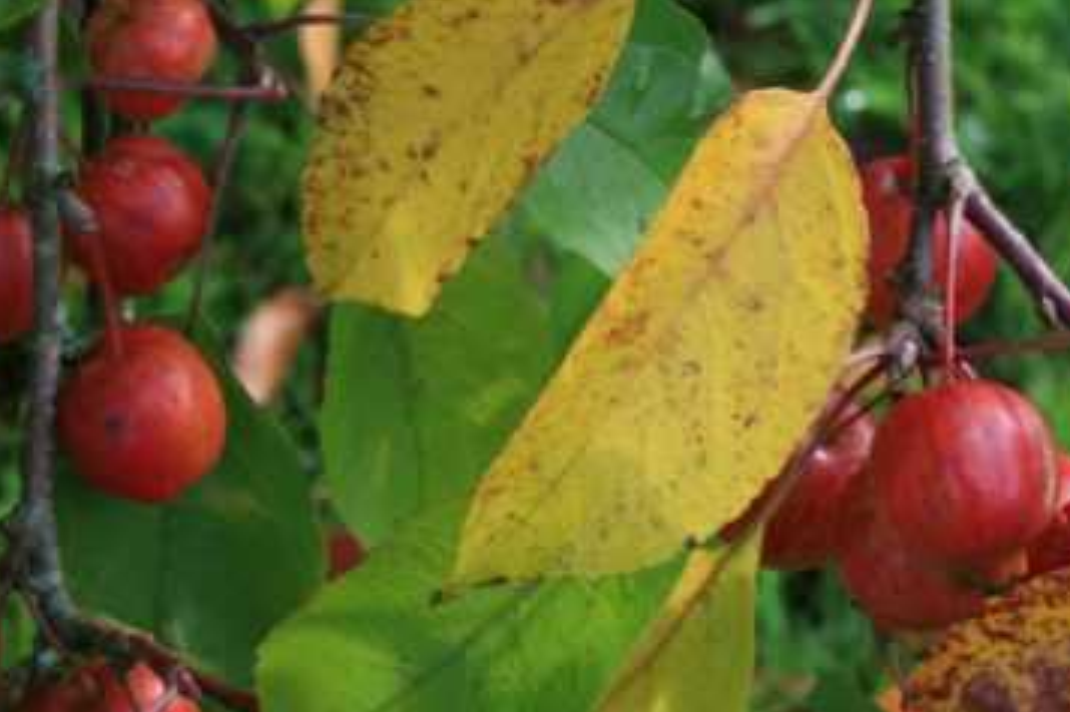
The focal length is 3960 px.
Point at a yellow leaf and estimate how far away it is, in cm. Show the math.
Position in the image: (686, 362)
Edges: (518, 578), (837, 133)
Span in the image = √((837 - 518)² + (578 - 133)²) = 548 px
True span ≈ 6.7 cm
Distance = focal length · true span / span in the image = 3960 · 6.7 / 548 = 48.4 cm
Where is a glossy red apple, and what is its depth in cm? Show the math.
Position in the image: (966, 476)
Edges: (942, 386), (990, 581)
Span in the image = √((990 - 942)² + (581 - 386)²) = 201 px
True span ≈ 2.7 cm
Distance = focal length · true span / span in the image = 3960 · 2.7 / 201 = 53.2 cm
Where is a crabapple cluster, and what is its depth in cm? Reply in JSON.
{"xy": [118, 247], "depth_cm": 62.1}
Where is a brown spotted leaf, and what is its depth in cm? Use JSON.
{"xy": [1056, 701], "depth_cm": 50.7}
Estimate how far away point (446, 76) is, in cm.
52.4
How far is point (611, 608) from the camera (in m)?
0.543
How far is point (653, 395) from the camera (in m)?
0.484
